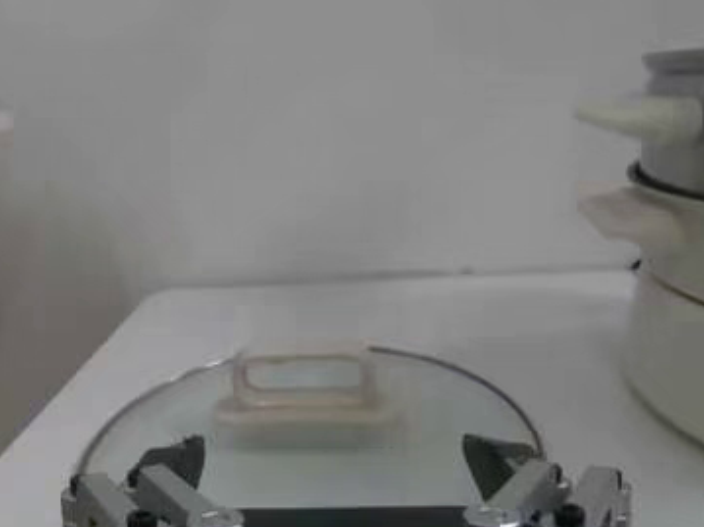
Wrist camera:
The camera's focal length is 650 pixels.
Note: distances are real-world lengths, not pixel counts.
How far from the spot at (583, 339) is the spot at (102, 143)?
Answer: around 20.8 in
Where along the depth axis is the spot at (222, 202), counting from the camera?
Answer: around 28.1 in
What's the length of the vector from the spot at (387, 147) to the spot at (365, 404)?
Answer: around 14.4 in
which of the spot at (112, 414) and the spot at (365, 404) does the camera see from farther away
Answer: the spot at (112, 414)
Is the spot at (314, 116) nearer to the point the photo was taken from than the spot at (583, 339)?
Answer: nope
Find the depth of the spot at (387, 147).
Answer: around 27.3 in
